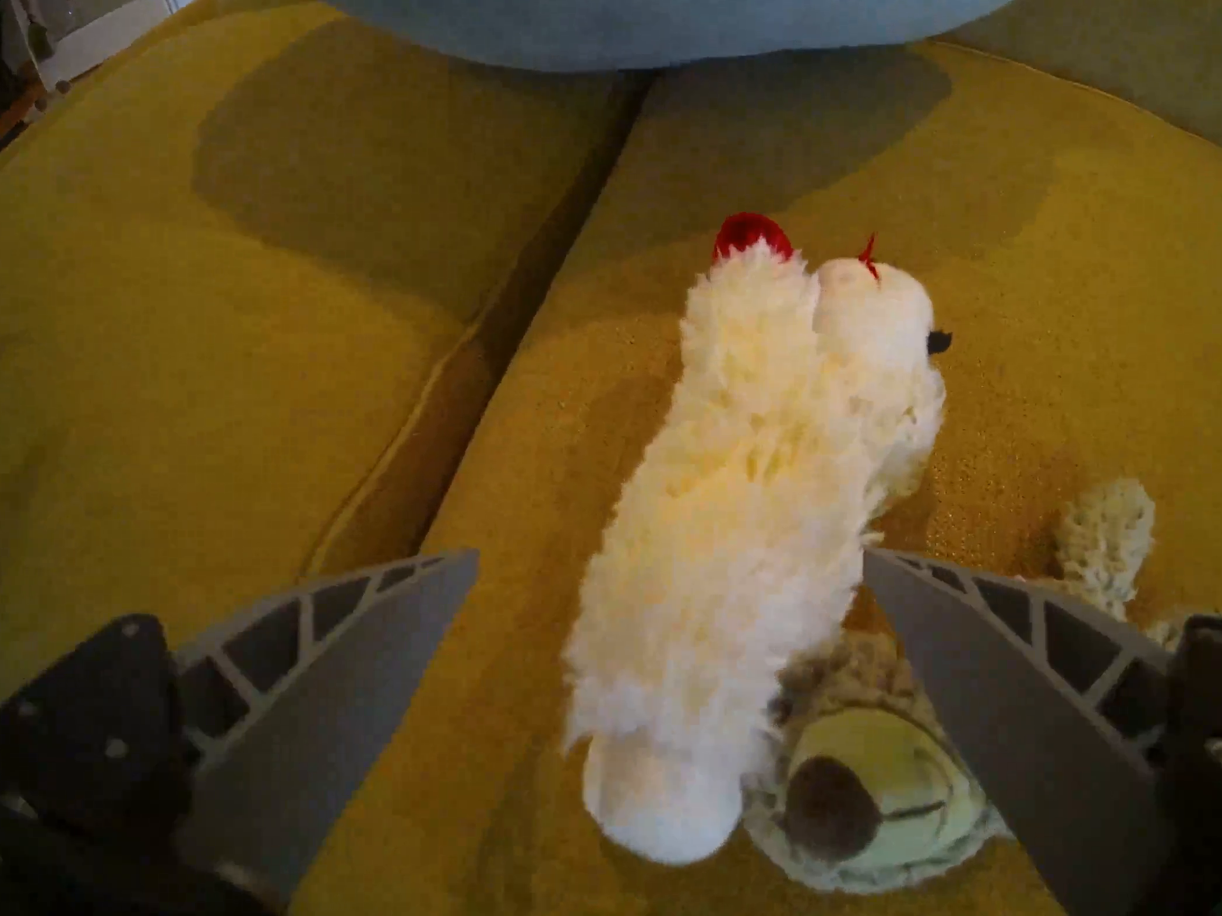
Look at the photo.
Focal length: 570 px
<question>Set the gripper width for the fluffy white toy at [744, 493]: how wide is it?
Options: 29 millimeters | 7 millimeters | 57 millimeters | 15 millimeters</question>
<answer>57 millimeters</answer>
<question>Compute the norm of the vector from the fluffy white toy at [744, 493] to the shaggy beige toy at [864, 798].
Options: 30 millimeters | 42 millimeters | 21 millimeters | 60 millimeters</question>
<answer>60 millimeters</answer>
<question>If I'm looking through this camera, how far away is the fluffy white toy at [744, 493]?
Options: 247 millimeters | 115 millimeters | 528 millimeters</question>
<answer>115 millimeters</answer>
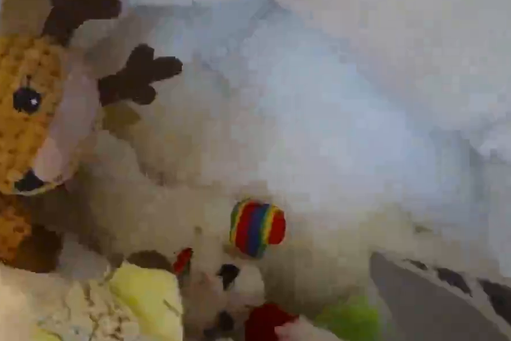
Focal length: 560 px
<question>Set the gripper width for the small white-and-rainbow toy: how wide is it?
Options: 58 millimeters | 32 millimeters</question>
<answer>32 millimeters</answer>
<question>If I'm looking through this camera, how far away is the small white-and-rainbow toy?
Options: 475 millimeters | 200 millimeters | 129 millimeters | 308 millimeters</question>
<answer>308 millimeters</answer>
